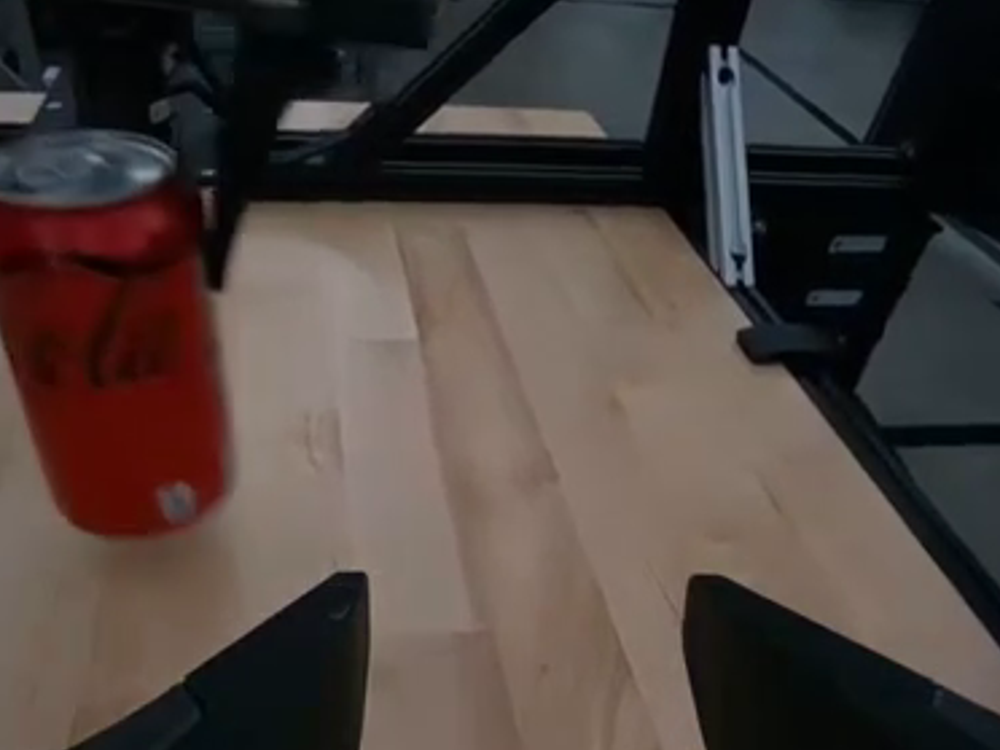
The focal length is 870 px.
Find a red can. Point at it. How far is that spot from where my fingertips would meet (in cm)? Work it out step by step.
Where the fingertips would meet: at (535, 620), depth ≈ 11.0 cm
Red can: at (87, 232), depth ≈ 22.8 cm
Ahead = object depth − fingertip depth = 22.8 − 11.0 = 11.8 cm
Right of the fingertips ≈ -10.7 cm
Down from the fingertips ≈ -8.1 cm
Total distance = √(ahead² + right² + down²) = √(11.8² + (-10.7)² + (-8.1)²) = 17.9 cm
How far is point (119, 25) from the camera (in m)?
0.494
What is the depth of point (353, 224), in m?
0.547
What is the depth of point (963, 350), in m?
2.248
